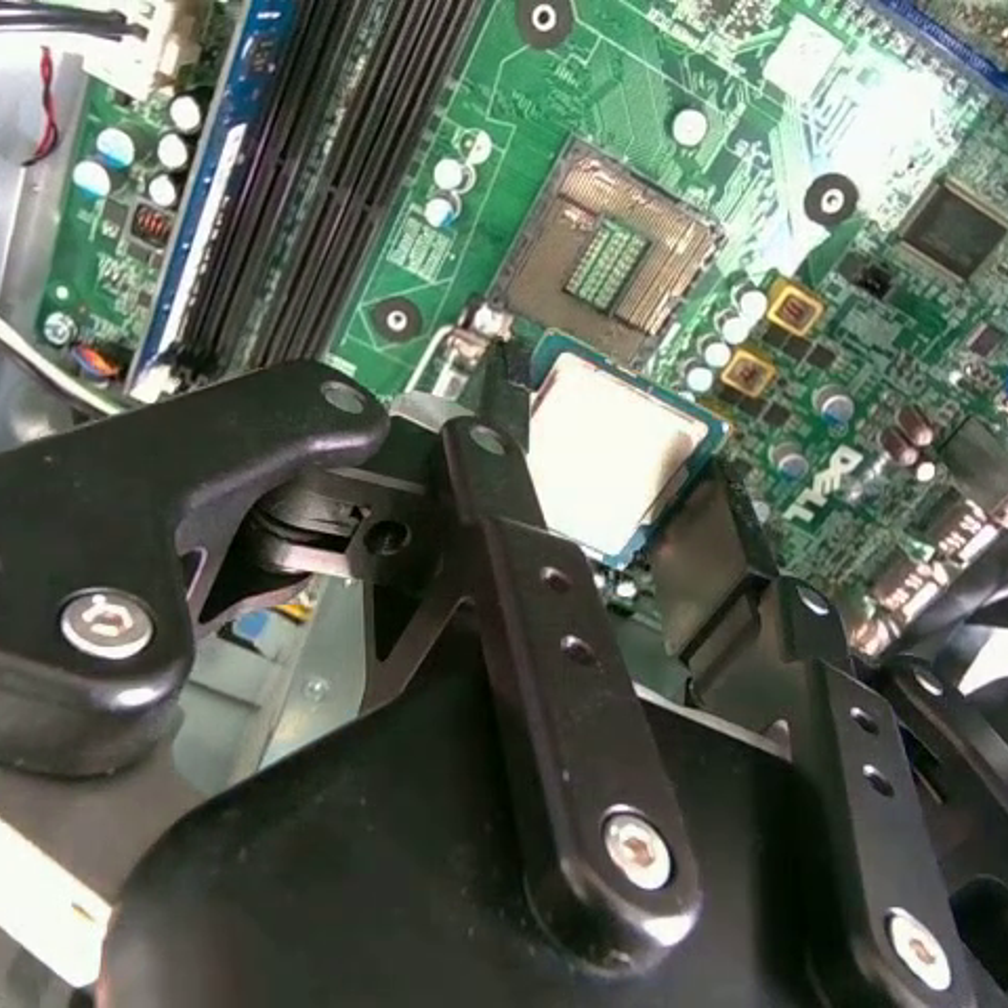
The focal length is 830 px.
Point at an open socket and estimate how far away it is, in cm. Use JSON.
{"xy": [605, 250], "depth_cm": 19.5}
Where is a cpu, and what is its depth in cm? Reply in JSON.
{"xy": [612, 446], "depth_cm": 14.9}
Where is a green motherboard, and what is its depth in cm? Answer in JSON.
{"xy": [880, 127], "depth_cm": 18.0}
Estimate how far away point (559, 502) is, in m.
0.154
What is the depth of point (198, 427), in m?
0.088
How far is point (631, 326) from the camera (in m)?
0.204
